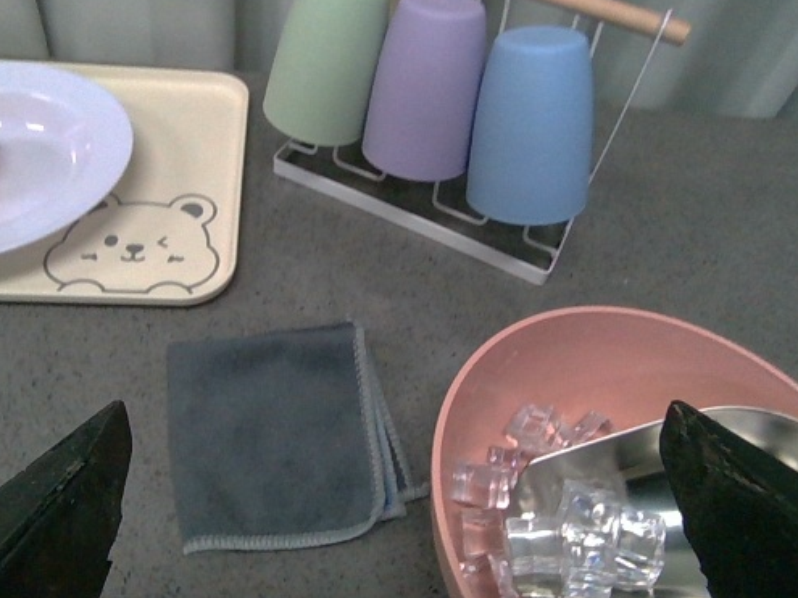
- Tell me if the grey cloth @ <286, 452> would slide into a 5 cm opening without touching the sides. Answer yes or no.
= no
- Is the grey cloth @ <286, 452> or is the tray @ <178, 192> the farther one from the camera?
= tray
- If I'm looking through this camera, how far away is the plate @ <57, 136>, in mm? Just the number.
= 518
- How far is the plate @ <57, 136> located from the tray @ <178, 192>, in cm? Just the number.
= 11.9
